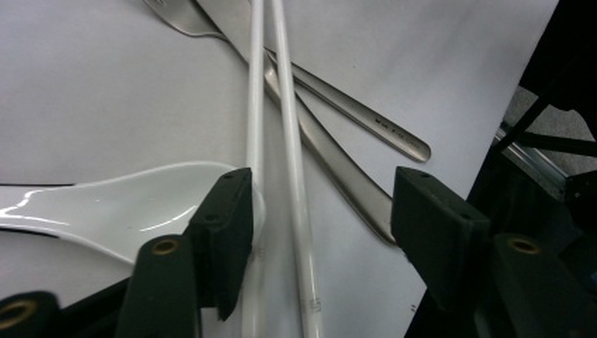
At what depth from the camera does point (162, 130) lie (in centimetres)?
13.3

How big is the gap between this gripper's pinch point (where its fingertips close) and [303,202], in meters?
0.027

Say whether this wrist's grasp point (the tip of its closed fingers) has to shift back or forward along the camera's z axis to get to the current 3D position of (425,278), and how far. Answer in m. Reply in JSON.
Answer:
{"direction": "back", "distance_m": 0.030}

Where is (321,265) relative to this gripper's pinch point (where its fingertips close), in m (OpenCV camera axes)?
(0.001, 0.035, 0.022)

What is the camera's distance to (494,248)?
65mm

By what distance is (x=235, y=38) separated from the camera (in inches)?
5.95

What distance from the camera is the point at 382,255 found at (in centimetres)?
14.6

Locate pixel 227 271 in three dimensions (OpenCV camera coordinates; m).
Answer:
(-0.016, 0.023, 0.068)

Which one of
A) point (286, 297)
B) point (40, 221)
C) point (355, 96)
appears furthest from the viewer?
point (355, 96)

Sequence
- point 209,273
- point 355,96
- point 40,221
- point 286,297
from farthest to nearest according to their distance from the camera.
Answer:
point 355,96 → point 286,297 → point 40,221 → point 209,273

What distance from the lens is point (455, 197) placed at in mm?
80

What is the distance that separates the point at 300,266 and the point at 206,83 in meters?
0.095

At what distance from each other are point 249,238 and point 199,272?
0.023m

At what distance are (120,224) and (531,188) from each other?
29.7 centimetres

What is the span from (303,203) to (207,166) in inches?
1.98

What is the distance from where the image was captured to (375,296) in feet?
0.456

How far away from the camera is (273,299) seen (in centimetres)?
12.6

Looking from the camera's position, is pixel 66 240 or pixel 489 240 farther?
pixel 66 240

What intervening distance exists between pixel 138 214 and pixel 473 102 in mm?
202

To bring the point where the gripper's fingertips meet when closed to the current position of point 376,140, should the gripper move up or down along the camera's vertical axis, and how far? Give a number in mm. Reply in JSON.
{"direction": "up", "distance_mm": 23}

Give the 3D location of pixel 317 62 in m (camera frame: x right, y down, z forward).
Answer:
(0.011, -0.059, 0.169)

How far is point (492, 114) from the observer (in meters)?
0.200

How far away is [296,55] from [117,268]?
13.1 centimetres

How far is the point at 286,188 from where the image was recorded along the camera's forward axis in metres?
0.142

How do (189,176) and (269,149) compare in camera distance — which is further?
(269,149)

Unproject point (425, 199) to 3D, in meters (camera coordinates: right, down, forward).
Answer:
(0.035, 0.008, 0.083)

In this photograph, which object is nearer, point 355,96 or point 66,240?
point 66,240
